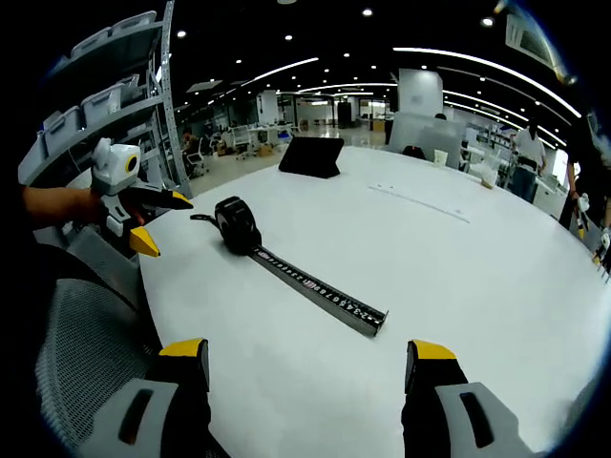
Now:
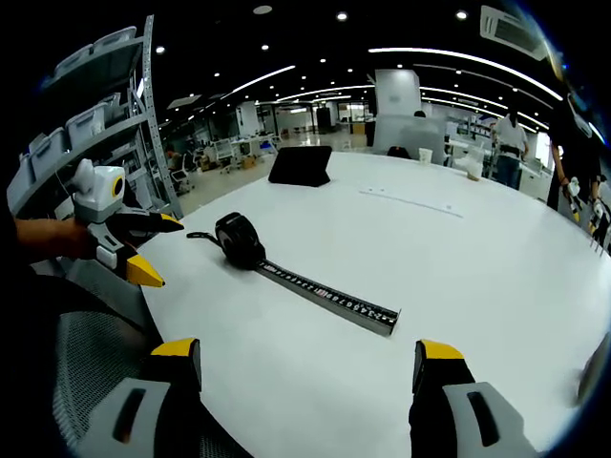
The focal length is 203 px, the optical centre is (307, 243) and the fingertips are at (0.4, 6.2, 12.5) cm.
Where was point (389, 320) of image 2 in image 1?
[374, 321]
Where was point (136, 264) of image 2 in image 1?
[139, 235]
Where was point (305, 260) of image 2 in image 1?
[301, 250]
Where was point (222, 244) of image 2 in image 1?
[220, 227]
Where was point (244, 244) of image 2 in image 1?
[241, 229]
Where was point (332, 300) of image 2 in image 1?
[320, 293]
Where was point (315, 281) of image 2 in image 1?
[305, 272]
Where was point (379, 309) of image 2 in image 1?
[366, 308]
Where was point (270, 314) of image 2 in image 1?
[260, 302]
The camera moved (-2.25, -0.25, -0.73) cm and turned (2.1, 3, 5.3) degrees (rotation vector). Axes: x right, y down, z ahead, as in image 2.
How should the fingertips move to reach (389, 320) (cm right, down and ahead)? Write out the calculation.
Match in image 1: (374, 321)
Lens distortion: too large to triangulate
Depth ≈ 20.3 cm
Right of the camera ≈ 9.2 cm
Down from the camera ≈ 8.8 cm
Offset = (right, down, depth) − fingertips = (9.2, 8.8, 20.3) − (0.4, 6.2, 12.5) = (8.8, 2.6, 7.8) cm
Between the fingers? no
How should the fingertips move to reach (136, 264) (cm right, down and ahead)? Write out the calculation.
Match in image 1: (139, 235)
Lens distortion: too large to triangulate
Depth ≈ 15.1 cm
Right of the camera ≈ -17.4 cm
Down from the camera ≈ 2.2 cm
Offset = (right, down, depth) − fingertips = (-17.4, 2.2, 15.1) − (0.4, 6.2, 12.5) = (-17.8, -4.0, 2.6) cm
Between the fingers? no
